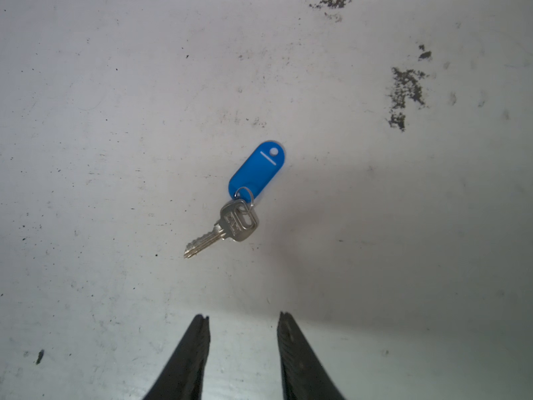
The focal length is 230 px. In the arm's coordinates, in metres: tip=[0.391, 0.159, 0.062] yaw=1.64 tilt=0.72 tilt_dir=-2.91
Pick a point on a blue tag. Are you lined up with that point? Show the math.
Blue tag: pixel (265, 161)
Spot straight below the gripper: (252, 300)
Error right in the image ≈ 0.012 m
Error up in the image ≈ 0.086 m
Image right, in the arm's axes = (cos(yaw), sin(yaw)) = (cos(1.64), sin(1.64)) = (-0.069, 0.998)
Image up, in the arm's axes = (-sin(yaw), cos(yaw)) = (-0.998, -0.069)
Move = error right × image right + error up × image up = 0.012 × (-0.069, 0.998) + 0.086 × (-0.998, -0.069) = (-0.087, 0.006) m
Target = tip + move = (0.391, 0.159) + (-0.087, 0.006) = (0.304, 0.165) m
Distance to move = √((-0.087)² + 0.006²) = 0.087 m
Lined up (within 0.02 m)? 0.087 ≥ 0.02, so no
